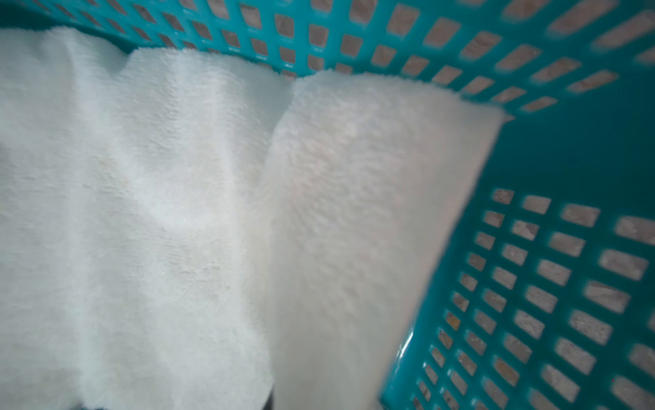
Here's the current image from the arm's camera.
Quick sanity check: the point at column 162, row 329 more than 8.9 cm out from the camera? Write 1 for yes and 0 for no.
1
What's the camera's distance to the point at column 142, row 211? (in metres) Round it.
0.11 m
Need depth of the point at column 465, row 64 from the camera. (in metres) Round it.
0.07 m
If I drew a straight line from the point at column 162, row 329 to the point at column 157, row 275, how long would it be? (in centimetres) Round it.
3 cm
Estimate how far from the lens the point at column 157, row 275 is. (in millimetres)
111 mm
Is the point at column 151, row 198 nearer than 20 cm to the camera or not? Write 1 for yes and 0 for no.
1
